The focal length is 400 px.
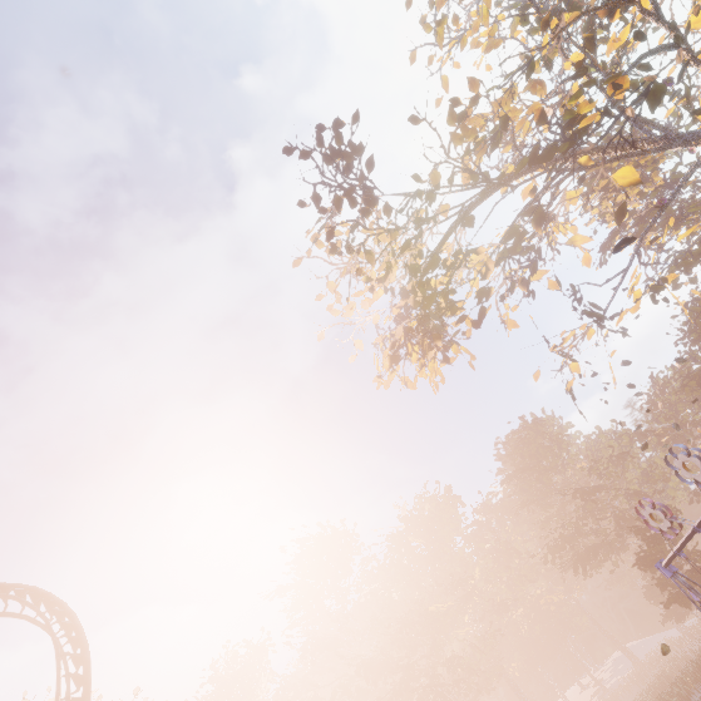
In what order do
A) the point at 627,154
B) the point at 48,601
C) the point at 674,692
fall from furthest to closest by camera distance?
the point at 674,692, the point at 48,601, the point at 627,154

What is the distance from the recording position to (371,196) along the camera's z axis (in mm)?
17851

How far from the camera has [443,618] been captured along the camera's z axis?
53.4m

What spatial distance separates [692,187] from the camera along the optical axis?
1571 inches

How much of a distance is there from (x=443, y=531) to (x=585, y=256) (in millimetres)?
55021

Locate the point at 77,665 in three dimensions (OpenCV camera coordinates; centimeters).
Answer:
(-1280, 1478, 1864)

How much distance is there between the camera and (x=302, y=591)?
6158cm

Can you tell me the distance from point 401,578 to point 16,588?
50.3m

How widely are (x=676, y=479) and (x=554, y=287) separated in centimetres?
4111

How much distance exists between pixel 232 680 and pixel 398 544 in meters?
27.8

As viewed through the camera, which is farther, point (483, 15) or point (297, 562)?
point (297, 562)

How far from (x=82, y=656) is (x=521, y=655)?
77.2m

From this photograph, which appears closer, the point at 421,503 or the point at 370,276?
the point at 370,276

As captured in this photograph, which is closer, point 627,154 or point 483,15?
point 483,15

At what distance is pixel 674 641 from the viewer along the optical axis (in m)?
56.7

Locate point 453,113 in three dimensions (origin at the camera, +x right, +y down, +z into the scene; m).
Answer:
(4.09, -9.34, 15.96)

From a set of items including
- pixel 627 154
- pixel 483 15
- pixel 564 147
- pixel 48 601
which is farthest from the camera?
pixel 48 601

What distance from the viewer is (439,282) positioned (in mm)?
24273

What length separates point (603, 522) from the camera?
2246 inches

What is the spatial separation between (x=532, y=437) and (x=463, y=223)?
129 feet

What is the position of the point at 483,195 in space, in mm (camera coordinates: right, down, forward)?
(6163, -7160, 18588)

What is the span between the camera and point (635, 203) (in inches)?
1543

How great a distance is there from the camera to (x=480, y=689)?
163 ft
